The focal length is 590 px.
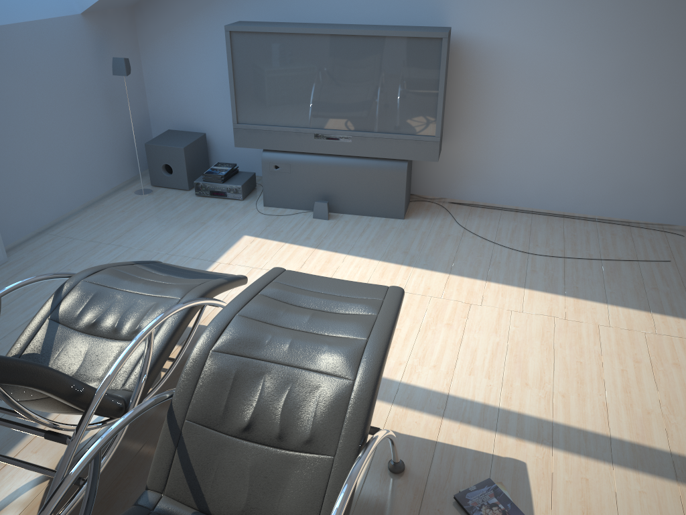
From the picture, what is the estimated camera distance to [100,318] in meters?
2.70

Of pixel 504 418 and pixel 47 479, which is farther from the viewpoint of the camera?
pixel 504 418

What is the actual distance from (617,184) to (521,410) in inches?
102

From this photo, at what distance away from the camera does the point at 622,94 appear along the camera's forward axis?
4.39 meters

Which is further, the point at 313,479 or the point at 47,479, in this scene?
the point at 47,479

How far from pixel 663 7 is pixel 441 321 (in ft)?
8.82

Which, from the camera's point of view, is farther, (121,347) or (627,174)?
(627,174)

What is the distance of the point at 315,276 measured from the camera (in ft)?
8.69

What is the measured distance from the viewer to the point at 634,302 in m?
3.74

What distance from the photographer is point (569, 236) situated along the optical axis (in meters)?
4.59

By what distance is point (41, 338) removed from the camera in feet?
8.64

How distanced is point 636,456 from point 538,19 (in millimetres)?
3133

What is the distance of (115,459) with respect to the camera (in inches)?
102

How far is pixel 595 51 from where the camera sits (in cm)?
431

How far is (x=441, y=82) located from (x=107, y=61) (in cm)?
285

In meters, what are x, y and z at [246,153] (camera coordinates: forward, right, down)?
(5.59, -0.90, -0.97)

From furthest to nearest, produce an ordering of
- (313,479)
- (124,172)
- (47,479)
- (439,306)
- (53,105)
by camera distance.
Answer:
1. (124,172)
2. (53,105)
3. (439,306)
4. (47,479)
5. (313,479)

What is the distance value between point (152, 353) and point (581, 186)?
3.72 meters

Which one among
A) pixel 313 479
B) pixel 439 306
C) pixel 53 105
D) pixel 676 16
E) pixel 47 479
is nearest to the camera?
pixel 313 479

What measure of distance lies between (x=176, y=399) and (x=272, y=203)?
10.2 ft

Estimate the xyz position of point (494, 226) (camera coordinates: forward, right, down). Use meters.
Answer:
(4.75, 1.21, -0.25)

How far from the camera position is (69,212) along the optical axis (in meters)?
4.89

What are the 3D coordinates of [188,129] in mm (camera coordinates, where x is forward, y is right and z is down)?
(5662, -1472, -1223)
